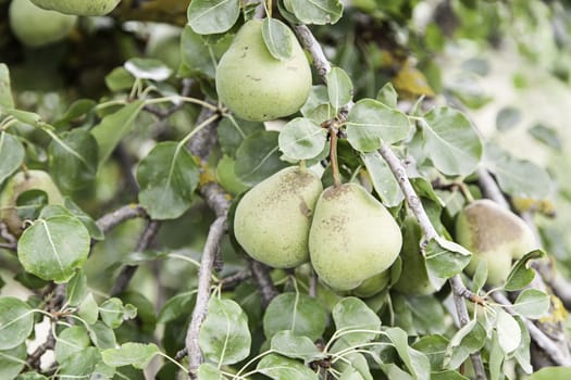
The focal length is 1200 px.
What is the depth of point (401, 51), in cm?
137.5
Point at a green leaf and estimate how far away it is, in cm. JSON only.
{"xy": [168, 180], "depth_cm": 99.1}
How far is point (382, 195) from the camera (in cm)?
80.3
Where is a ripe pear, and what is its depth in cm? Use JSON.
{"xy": [351, 237], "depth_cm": 79.0}
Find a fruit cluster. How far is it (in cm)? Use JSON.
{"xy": [317, 227], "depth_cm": 80.0}
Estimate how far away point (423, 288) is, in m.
0.91
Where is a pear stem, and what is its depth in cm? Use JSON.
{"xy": [334, 156], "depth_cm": 80.1}
